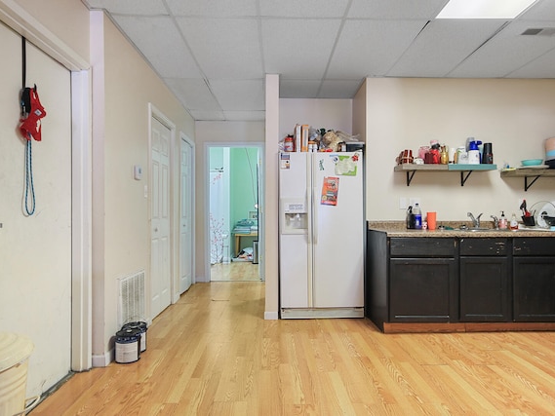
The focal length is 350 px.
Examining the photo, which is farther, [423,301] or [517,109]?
[517,109]

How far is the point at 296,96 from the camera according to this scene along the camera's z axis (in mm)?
4098

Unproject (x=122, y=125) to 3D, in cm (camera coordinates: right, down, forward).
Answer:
(-117, -63, 266)

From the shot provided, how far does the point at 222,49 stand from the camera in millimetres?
2980

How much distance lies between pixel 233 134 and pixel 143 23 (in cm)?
277

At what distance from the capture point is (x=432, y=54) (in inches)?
121

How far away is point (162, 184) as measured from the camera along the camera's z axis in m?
3.75

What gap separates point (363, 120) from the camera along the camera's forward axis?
368 cm

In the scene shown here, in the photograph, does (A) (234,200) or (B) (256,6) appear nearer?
(B) (256,6)

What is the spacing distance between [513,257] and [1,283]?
362 cm

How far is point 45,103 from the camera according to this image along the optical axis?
6.68 ft

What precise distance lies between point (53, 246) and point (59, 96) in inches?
36.3

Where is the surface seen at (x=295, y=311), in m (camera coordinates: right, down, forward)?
(0.17, 1.02, 3.48)

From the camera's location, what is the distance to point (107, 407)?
6.17 ft

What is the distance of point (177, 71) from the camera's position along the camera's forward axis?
135 inches

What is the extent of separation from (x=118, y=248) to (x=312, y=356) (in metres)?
1.62

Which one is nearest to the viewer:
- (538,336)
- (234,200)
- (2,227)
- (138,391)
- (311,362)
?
(2,227)

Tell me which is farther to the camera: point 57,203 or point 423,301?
point 423,301

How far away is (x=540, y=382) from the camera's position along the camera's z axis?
2161 millimetres

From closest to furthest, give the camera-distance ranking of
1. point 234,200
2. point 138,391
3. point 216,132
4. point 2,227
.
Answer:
point 2,227 → point 138,391 → point 216,132 → point 234,200

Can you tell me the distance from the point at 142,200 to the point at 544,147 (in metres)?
3.98

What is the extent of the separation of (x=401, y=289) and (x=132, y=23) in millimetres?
2982

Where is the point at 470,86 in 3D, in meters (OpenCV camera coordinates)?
(1.98, -1.25, 3.63)
